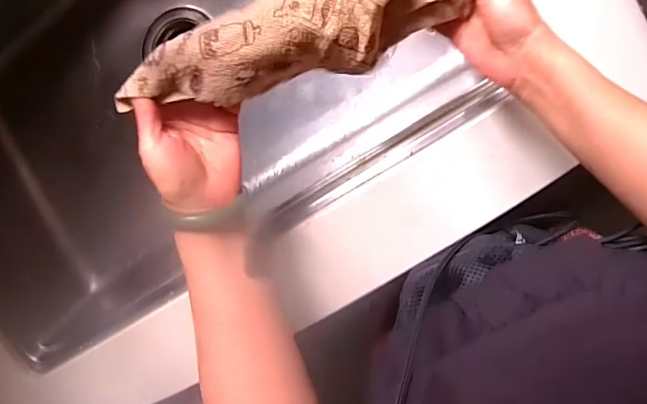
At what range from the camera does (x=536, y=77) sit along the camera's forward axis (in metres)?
0.324

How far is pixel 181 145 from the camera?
1.158 feet

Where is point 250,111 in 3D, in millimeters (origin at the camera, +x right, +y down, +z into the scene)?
(-98, -119, 665)

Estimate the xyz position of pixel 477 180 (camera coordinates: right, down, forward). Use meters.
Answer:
(0.140, -0.019, 0.450)

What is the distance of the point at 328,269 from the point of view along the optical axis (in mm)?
455

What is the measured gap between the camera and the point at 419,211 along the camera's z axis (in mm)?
455

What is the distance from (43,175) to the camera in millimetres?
682

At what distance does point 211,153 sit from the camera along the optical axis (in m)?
0.374

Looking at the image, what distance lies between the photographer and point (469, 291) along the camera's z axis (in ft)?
1.234

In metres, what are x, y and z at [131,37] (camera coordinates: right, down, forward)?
(-0.277, -0.224, 0.656)

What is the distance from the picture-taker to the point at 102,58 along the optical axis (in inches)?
25.82

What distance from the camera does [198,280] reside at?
36.9 cm

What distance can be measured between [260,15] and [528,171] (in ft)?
0.911
